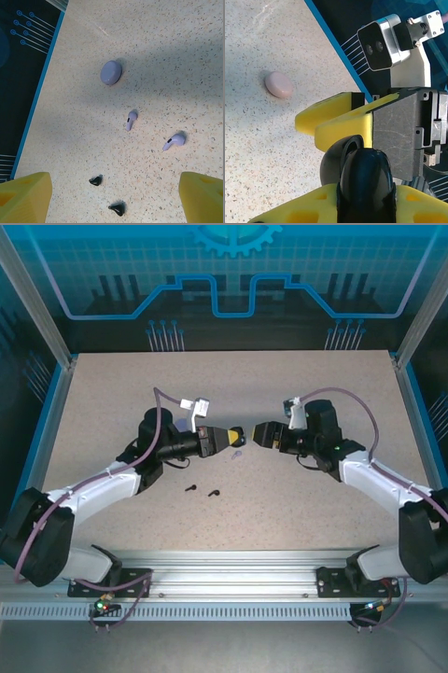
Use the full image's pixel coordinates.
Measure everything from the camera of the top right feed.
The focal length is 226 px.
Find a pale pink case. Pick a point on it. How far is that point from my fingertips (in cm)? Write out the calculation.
Where the fingertips would meet: pixel (367, 198), depth ≈ 9.3 cm
Pale pink case: pixel (278, 84), depth ≈ 37.8 cm
Ahead = object depth − fingertip depth = 37.8 − 9.3 = 28.5 cm
Right of the fingertips ≈ -14.5 cm
Down from the fingertips ≈ -8.6 cm
Distance = √(ahead² + right² + down²) = √(28.5² + (-14.5)² + (-8.6)²) = 33.1 cm
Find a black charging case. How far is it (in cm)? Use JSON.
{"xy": [364, 188], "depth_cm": 7.4}
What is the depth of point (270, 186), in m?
0.304
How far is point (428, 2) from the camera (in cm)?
61.0
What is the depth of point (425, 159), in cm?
17.8
